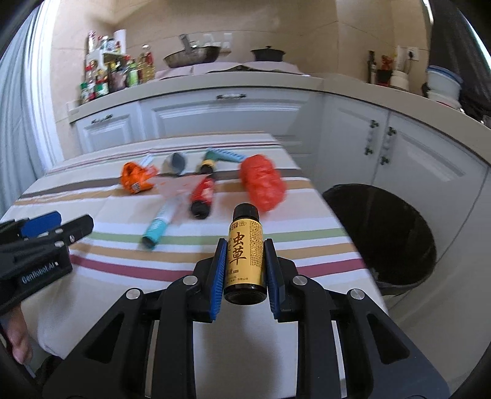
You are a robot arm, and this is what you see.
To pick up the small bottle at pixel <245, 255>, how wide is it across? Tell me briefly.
About 2.1cm across.
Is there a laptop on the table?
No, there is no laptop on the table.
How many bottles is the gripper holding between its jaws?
Just one.
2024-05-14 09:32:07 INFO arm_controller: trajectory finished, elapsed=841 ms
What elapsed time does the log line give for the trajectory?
The log line gives an elapsed time of 841 ms.
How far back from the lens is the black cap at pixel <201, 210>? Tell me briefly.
Maybe 18.6cm.
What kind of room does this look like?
It looks like a kitchen, with white cabinets and a long countertop.
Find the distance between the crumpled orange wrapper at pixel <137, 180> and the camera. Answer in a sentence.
The crumpled orange wrapper at pixel <137, 180> sits about 22.3cm away.
